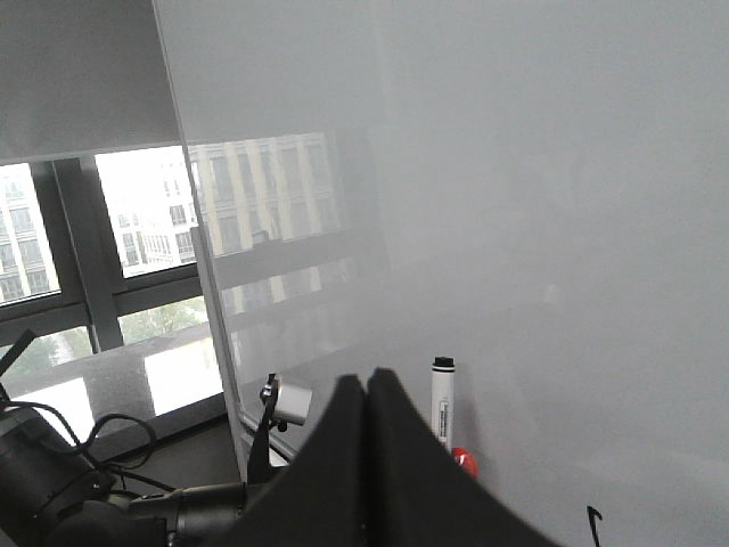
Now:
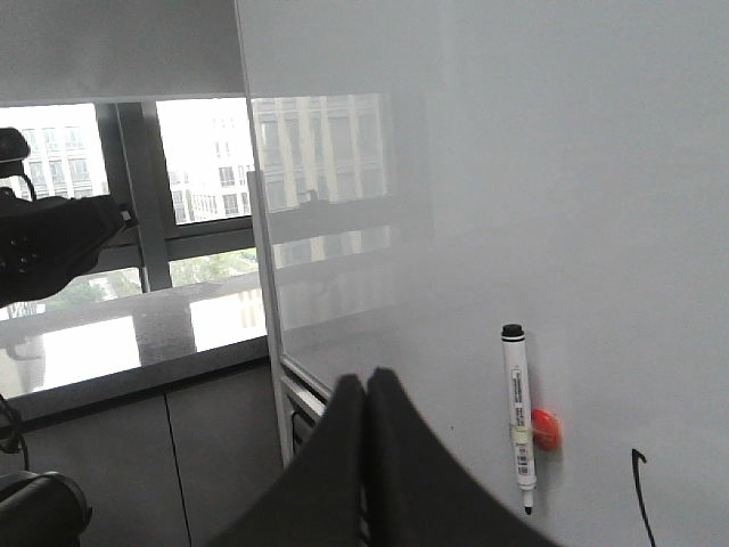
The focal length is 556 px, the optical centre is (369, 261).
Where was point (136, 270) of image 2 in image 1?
[85, 329]
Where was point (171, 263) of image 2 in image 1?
[121, 319]
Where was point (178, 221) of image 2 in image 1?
[127, 270]
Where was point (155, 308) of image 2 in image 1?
[106, 370]
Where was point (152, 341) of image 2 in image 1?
[103, 409]
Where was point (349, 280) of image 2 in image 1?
[303, 326]
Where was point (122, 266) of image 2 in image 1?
[70, 326]
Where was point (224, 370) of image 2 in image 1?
[182, 430]
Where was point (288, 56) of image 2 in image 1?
[222, 102]
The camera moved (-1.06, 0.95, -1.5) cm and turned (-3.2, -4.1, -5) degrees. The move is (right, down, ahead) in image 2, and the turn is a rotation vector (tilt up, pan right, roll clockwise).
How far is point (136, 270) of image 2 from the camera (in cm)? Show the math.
Same point in image 1: (85, 329)
Lens distortion: small
With the camera's turn undone = (85, 329) rotated by (3.2, 4.1, 5) degrees = (131, 274)
Parallax in x = 131 - 136 = -5 px, too small to triangulate
Depth ≈ 168.6 cm
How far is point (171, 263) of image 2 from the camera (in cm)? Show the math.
Same point in image 1: (121, 319)
Lens distortion: small
With the camera's turn undone = (121, 319) rotated by (3.2, 4.1, 5) degrees = (165, 267)
Parallax in x = 165 - 171 = -6 px, too small to triangulate
Depth ≈ 170.8 cm
